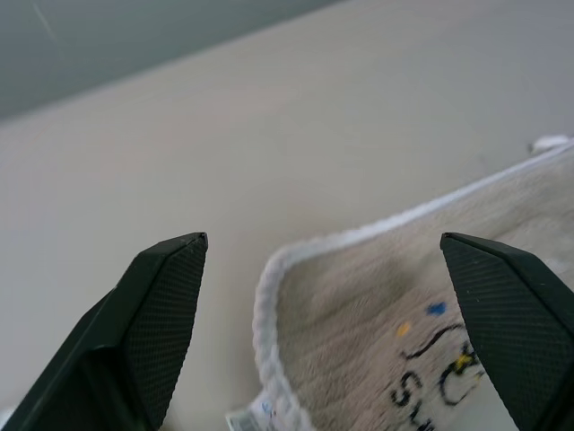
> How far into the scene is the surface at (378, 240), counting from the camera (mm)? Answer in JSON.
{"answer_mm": 187}
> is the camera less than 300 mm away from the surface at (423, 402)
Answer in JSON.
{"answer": true}
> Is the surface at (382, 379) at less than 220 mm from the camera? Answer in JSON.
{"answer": true}
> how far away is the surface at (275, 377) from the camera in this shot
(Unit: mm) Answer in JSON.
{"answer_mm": 133}
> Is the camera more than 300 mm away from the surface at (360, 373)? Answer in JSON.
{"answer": false}
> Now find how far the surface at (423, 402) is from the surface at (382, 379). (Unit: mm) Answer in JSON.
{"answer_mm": 17}
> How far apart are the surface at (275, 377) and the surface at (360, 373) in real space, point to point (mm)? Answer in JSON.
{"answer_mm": 34}
